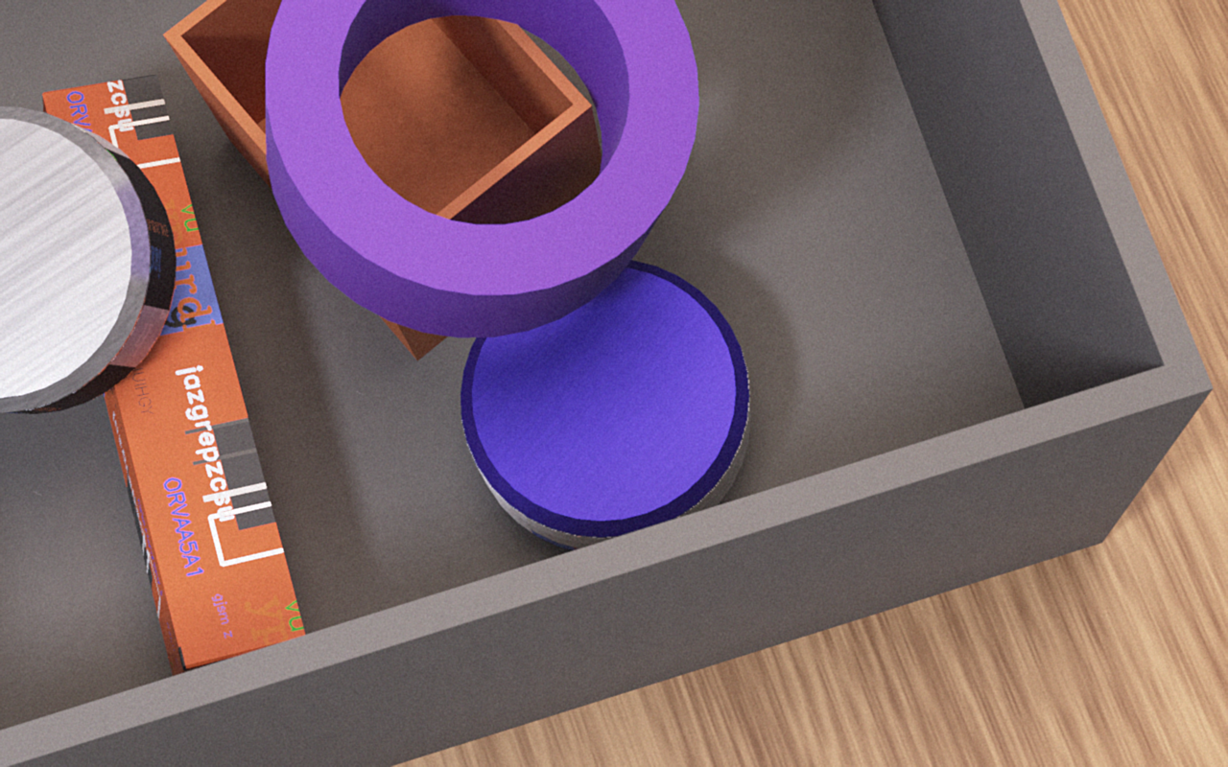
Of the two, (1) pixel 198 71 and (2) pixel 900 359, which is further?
(2) pixel 900 359

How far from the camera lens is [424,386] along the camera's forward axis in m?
0.674

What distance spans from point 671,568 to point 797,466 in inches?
6.74

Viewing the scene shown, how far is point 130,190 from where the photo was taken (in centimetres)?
59.8

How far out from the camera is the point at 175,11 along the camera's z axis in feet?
2.346

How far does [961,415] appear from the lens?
2.163ft

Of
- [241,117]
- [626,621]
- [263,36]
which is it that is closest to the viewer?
[626,621]

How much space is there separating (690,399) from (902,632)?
0.095 m

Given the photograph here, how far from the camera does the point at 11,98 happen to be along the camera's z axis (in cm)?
71.1

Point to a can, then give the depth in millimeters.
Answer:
[610,411], 631 millimeters

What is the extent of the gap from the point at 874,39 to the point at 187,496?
0.260 metres

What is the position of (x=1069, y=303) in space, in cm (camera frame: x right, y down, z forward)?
(11.7, -2.1, 56.0)

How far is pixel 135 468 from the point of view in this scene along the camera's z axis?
0.619m

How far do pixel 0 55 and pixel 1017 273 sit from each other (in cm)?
34.1

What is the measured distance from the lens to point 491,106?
2.279ft

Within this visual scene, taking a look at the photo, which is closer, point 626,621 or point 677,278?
point 626,621

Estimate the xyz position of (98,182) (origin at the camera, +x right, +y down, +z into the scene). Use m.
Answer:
(-0.141, -0.055, 0.595)

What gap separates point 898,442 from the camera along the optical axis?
0.658 m
